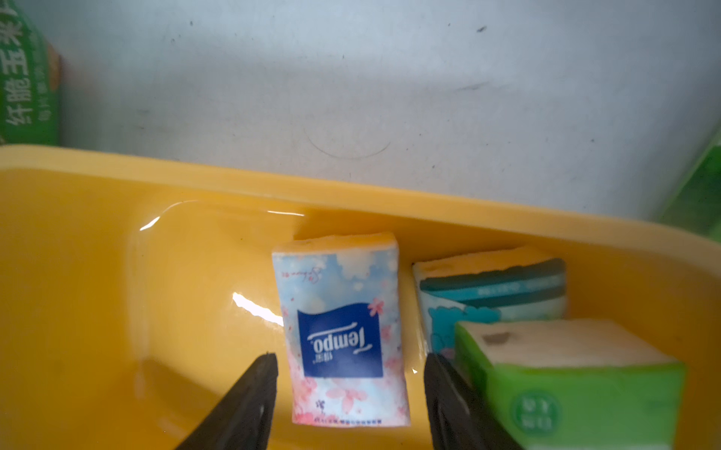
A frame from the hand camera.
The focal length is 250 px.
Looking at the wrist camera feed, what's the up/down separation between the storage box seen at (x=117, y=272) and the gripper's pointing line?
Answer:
up by 0.009 m
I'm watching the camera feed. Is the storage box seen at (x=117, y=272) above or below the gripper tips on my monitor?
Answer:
above
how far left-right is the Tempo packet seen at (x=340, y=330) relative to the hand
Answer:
left by 0.005 m
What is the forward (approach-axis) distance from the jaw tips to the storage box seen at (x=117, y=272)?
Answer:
around 0.043 m
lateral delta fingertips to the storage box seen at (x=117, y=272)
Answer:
left by 0.122 m
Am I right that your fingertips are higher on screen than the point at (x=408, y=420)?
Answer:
yes
